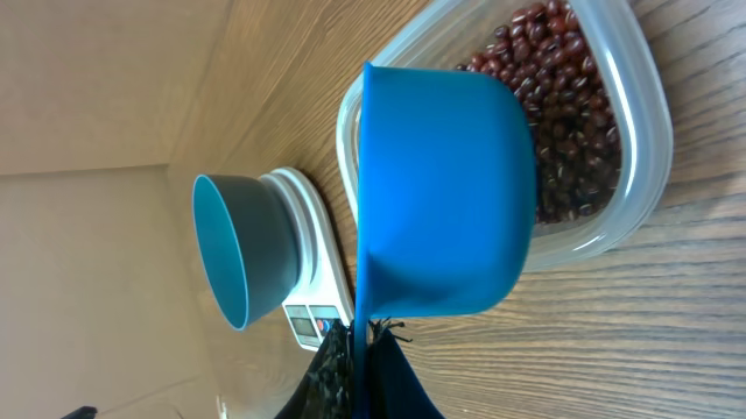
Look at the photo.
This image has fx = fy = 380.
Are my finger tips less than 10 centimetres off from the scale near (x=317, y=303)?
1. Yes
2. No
2
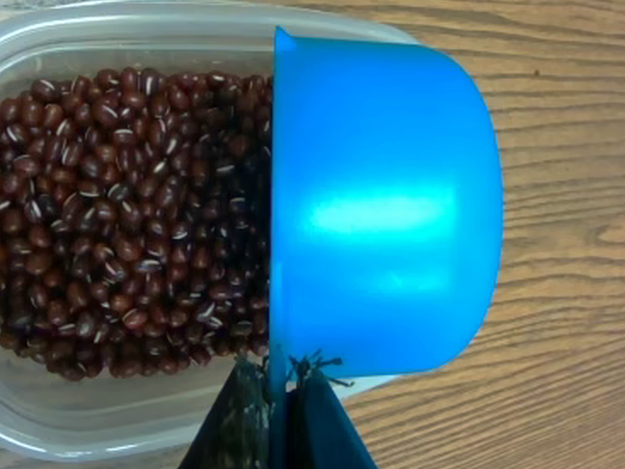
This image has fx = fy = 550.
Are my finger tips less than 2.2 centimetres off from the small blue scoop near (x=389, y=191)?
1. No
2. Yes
1
